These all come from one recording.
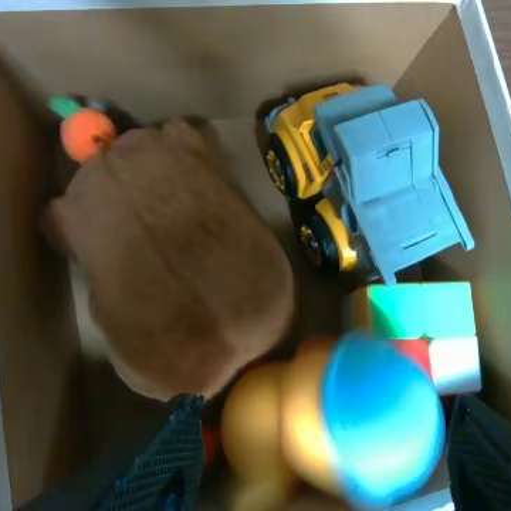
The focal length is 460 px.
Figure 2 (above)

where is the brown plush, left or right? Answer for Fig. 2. left
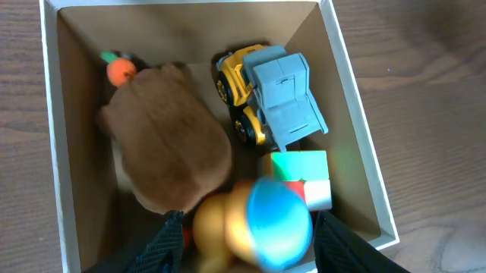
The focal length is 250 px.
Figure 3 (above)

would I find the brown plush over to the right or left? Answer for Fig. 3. left
